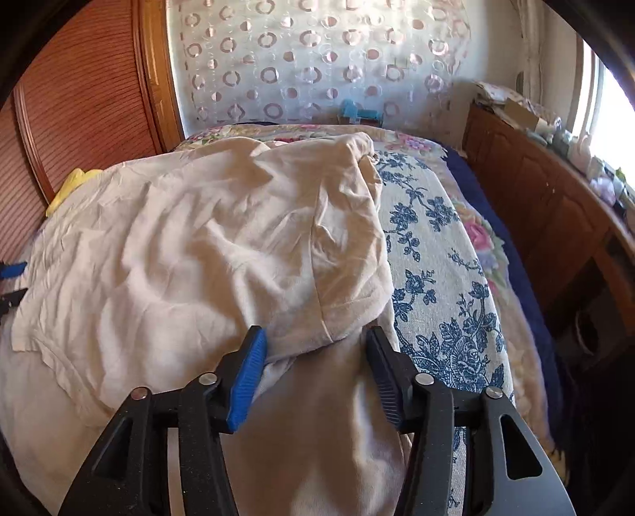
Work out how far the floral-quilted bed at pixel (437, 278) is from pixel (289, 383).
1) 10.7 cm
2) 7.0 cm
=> 1
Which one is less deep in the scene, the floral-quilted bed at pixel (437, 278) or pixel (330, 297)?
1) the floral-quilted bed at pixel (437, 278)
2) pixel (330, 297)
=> 2
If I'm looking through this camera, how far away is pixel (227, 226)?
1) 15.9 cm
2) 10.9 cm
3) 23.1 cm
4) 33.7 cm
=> 1
